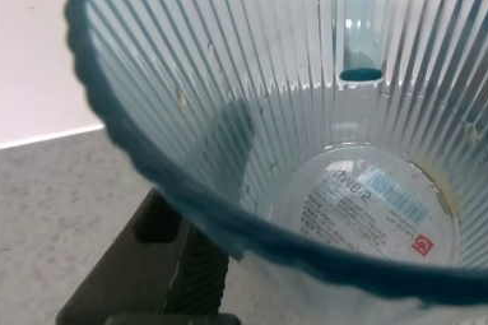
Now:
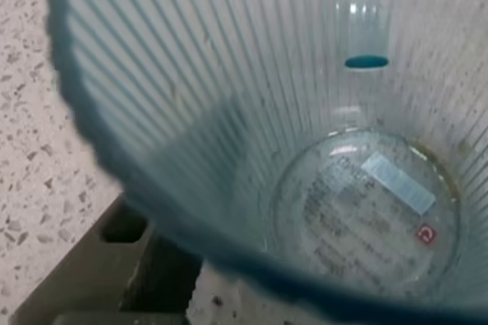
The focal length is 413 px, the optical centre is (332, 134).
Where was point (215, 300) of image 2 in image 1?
out of view
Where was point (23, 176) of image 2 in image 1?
out of view
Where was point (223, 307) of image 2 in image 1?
out of view
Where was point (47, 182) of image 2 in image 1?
out of view
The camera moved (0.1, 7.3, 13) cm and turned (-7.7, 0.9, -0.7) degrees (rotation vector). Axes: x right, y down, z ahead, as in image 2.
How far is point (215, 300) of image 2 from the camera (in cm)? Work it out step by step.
In image 1: out of view, so can't triangulate
Depth ≈ 12.8 cm
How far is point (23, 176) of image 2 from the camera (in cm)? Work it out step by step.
In image 1: out of view, so can't triangulate
Depth ≈ 14.7 cm
